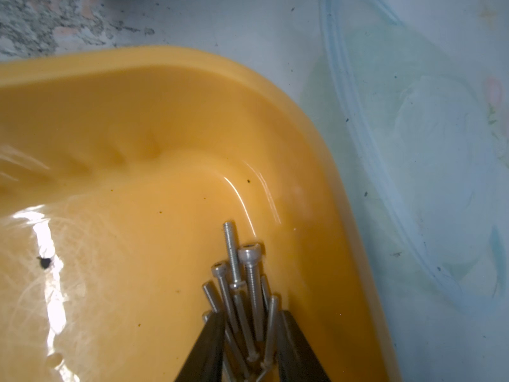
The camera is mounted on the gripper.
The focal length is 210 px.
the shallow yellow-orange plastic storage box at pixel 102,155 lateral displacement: left 0.07 m
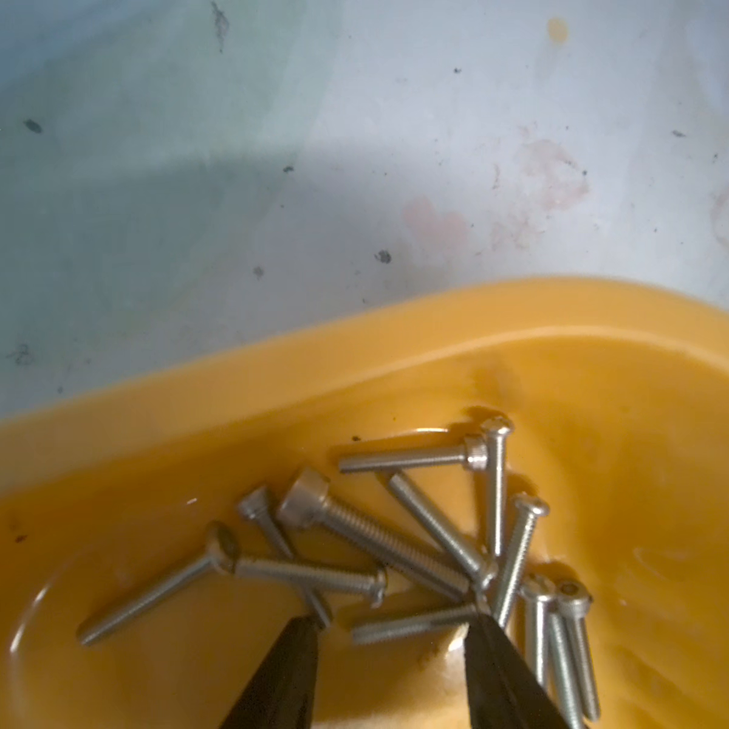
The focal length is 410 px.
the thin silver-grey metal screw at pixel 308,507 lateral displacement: left 0.02 m
